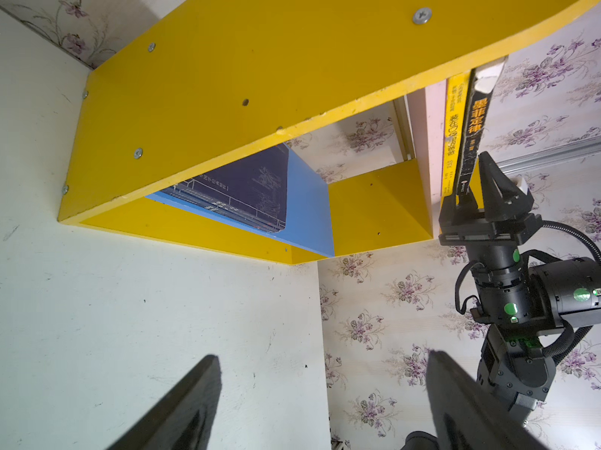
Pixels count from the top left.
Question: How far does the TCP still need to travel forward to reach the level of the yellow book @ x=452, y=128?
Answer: About 14.2 cm, forward only.

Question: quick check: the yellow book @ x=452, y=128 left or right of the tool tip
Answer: Right, as far as I can tell.

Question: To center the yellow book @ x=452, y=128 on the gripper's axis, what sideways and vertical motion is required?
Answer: The gripper should go 10.0 cm to the right and 6.1 cm up.

